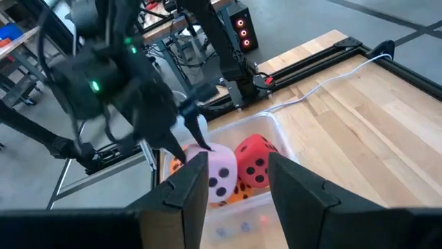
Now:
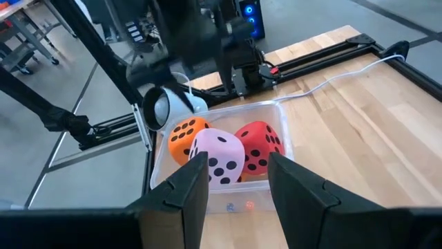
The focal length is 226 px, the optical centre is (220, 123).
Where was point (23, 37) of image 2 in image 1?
[25, 70]
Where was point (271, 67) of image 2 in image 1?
[265, 77]
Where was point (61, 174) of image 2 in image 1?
[69, 201]
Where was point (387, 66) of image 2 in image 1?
[376, 65]
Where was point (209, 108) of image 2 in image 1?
[208, 123]
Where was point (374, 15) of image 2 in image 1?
[362, 16]
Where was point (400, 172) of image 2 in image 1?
[399, 168]
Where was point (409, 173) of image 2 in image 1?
[408, 167]
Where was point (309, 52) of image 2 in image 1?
[300, 59]
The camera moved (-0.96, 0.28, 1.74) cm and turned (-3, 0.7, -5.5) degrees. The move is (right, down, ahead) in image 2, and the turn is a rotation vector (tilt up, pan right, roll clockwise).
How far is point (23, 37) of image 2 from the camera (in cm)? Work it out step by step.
Same point in image 1: (25, 70)
Lens distortion: small
Without the rotation = (25, 70) rotated by (3, -0.7, 5.5) degrees = (24, 38)
Parallax in x = 24 - 23 = 1 px, too small to triangulate
Estimated depth ≈ 378.7 cm
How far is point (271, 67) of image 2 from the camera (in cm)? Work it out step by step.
Same point in image 1: (265, 77)
Lens distortion: small
Without the rotation = (265, 77) rotated by (3, -0.7, 5.5) degrees = (267, 69)
Parallax in x = 267 - 271 = -4 px, too small to triangulate
Estimated depth ≈ 72.9 cm
